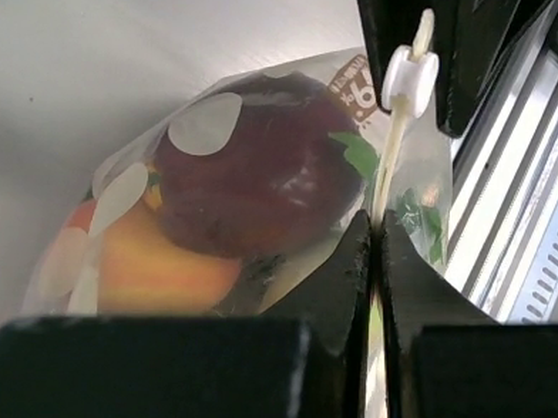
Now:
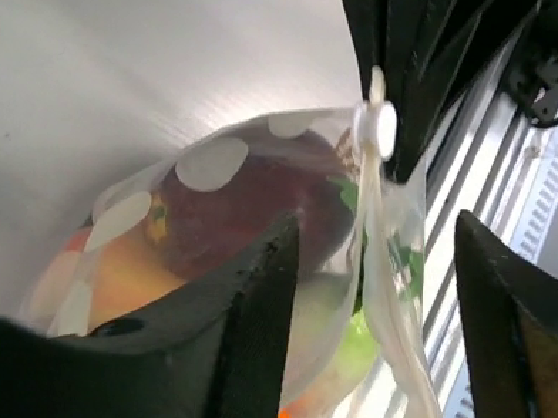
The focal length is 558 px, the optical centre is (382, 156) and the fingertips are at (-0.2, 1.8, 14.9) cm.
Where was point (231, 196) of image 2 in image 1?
[230, 160]
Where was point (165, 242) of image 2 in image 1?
[162, 210]
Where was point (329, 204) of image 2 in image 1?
[336, 161]
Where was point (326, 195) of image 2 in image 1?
[331, 152]
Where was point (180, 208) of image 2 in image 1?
[176, 176]
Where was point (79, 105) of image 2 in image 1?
[103, 65]
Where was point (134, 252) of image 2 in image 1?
[139, 224]
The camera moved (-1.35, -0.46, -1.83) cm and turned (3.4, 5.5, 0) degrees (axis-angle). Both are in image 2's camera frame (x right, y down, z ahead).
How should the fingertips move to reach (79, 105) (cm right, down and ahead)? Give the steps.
Same point in image 1: (103, 65)
Lens distortion: small
Corrected for the turn = (103, 65) rotated by (-3.4, -5.5, 0) degrees = (35, 95)
Disparity in x = 35 - 79 = -44 px
Pixels from centre = 35 - 382 = -347 px
Depth = (focal length × move right - pixels from centre × move ahead) / disparity = (558 × (-1.35) - (-347) × (-1.83)) / (-44) = (-753.3 - 635.01) / (-44) = -1388.31 / (-44) = 31.6 cm
Right of the camera ≈ -17.4 cm
Down from the camera ≈ -2.9 cm
From the fingertips = (right, down, depth) - fingertips = (-17.4, -2.9, 31.6) - (-0.2, 1.8, 14.9) = (-17.2, -4.7, 16.7) cm
Between the fingers? no
